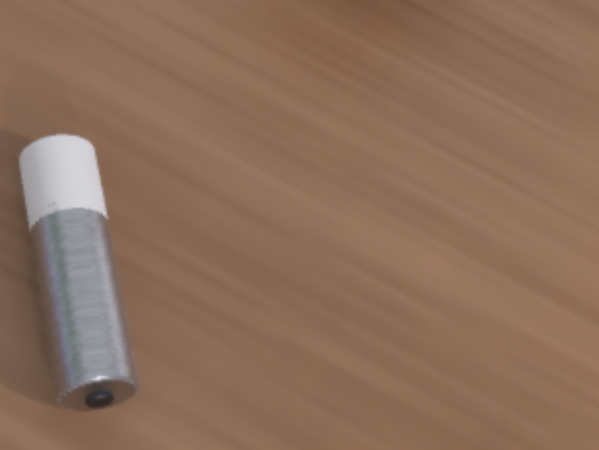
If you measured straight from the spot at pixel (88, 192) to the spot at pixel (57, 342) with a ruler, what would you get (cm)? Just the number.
3.0
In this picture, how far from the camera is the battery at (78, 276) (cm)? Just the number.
21.6
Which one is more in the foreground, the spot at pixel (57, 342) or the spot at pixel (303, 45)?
spot at pixel (57, 342)
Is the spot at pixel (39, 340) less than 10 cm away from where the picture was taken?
no
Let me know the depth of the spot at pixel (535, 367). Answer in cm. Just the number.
24.2
